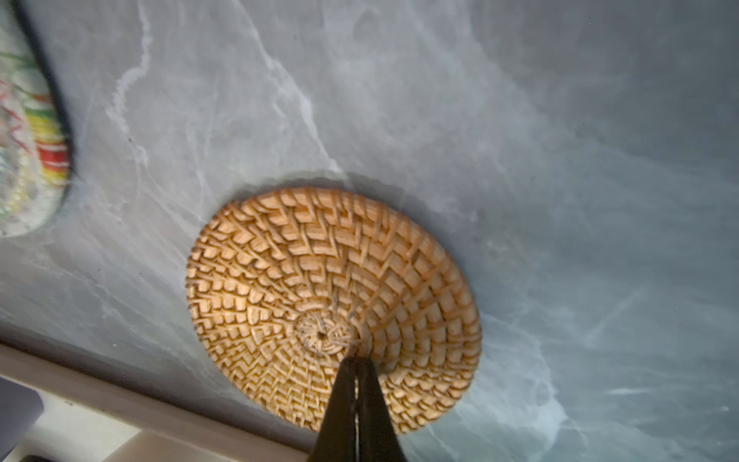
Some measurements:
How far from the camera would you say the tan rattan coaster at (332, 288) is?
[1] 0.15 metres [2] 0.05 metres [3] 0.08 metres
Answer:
[3]
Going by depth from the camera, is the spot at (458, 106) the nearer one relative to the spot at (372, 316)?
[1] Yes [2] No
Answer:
[1]
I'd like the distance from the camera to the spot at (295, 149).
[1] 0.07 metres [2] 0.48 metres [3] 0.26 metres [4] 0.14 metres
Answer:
[1]
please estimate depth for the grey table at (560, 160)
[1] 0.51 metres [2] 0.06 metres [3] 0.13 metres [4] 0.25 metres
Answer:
[2]
